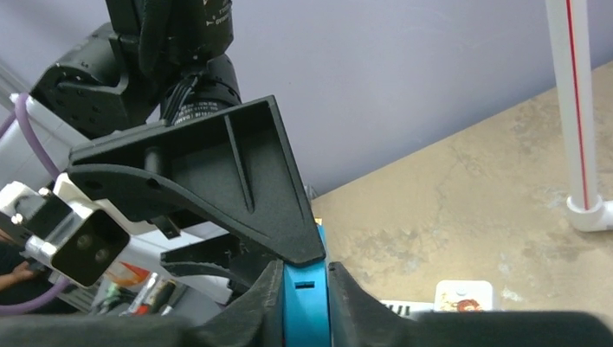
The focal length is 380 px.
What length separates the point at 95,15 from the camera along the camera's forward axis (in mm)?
554

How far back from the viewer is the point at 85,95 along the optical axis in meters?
0.255

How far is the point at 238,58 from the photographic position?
612 mm

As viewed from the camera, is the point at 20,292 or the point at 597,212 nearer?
the point at 597,212

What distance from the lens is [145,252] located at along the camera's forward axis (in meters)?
0.443

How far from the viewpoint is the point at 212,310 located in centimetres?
8.2

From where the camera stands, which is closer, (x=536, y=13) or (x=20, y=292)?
(x=536, y=13)

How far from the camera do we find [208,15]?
21.8 cm

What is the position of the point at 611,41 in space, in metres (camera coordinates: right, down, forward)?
(0.507, -0.220, 0.617)

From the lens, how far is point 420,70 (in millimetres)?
635

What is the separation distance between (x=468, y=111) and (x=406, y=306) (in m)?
0.398

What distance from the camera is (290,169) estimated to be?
0.525 feet

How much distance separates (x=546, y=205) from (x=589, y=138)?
0.550ft

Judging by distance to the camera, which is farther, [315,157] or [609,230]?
[315,157]

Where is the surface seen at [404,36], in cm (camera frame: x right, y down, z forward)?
(15.6, -21.6, 60.1)

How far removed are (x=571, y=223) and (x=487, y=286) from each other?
0.182m

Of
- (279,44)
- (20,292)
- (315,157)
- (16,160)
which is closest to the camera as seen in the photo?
(16,160)

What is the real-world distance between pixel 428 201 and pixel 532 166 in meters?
0.156

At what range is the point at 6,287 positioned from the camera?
1768 mm

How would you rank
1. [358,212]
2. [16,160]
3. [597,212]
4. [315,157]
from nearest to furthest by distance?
[16,160], [597,212], [358,212], [315,157]

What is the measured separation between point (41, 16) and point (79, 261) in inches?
19.68

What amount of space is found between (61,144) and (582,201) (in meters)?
0.507

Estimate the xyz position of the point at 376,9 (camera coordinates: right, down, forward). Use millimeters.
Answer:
(106, -247, 575)
